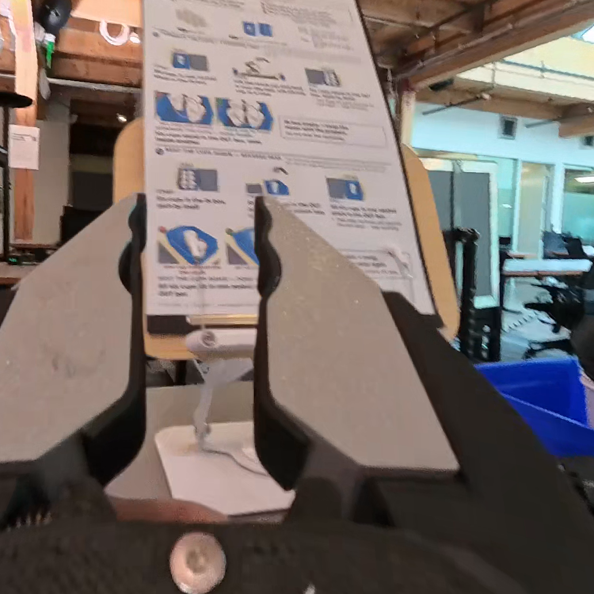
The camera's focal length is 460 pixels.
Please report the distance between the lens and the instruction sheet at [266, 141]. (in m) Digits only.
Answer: 0.464
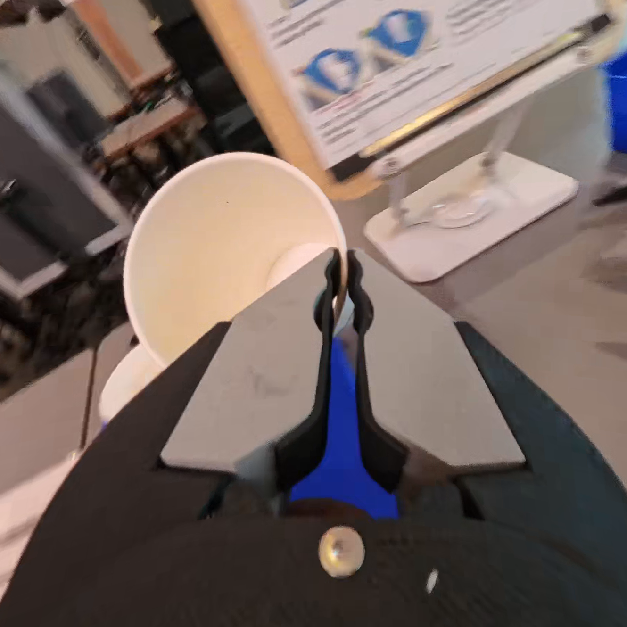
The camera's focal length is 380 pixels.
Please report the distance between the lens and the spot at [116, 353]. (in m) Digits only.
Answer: 0.605
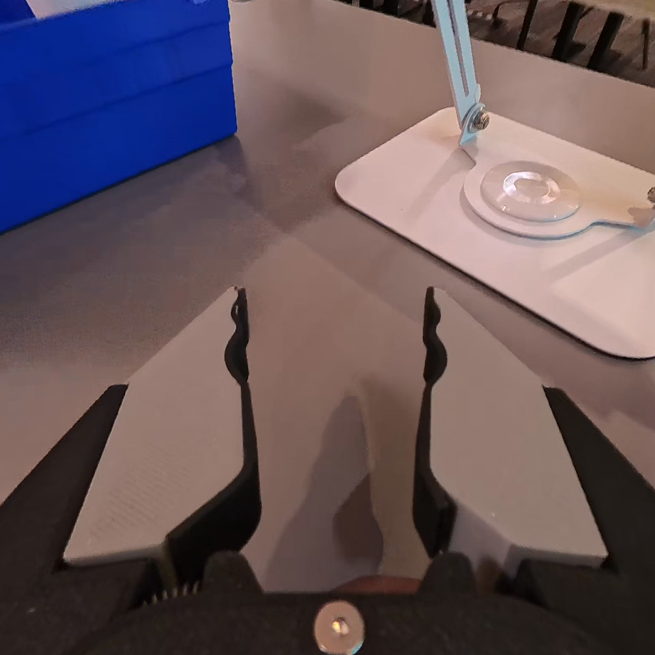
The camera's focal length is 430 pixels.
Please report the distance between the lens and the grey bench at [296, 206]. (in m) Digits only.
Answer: 0.294
